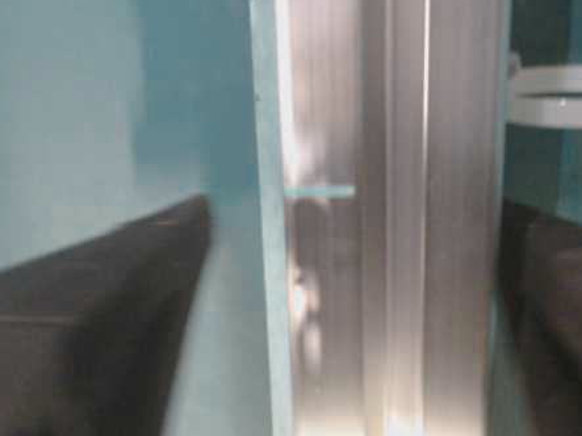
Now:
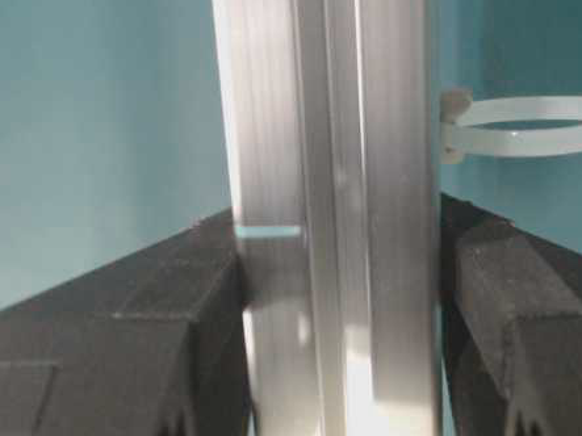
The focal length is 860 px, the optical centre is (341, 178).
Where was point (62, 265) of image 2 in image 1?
out of view
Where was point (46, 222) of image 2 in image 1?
out of view
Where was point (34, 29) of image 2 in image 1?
out of view
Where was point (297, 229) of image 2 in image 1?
moved
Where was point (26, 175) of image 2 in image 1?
out of view
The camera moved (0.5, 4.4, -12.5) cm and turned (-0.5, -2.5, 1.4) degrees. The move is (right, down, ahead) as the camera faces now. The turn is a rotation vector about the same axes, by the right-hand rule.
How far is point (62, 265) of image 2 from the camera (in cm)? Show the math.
Same point in image 1: out of view, so can't triangulate
Estimated depth ≈ 32.9 cm
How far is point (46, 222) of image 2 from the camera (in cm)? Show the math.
Same point in image 1: out of view, so can't triangulate
Estimated depth ≈ 32.4 cm
